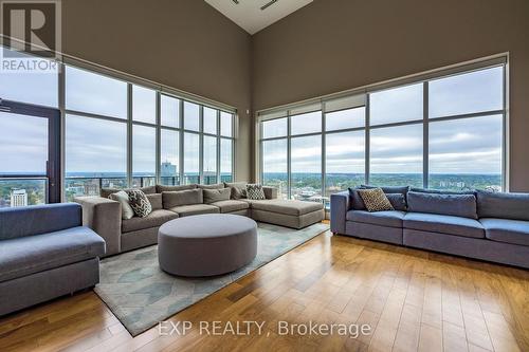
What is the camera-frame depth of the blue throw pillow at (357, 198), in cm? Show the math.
Opposite edges: (357, 188), (357, 210)
True span parallel to the image plane ~ 38.8 cm
Span in the image = 210 - 188 = 22 px
Focal length ~ 220 px
Depth = focal length * true span / span in the image = 220 * 38.8 / 22 = 388.0 cm
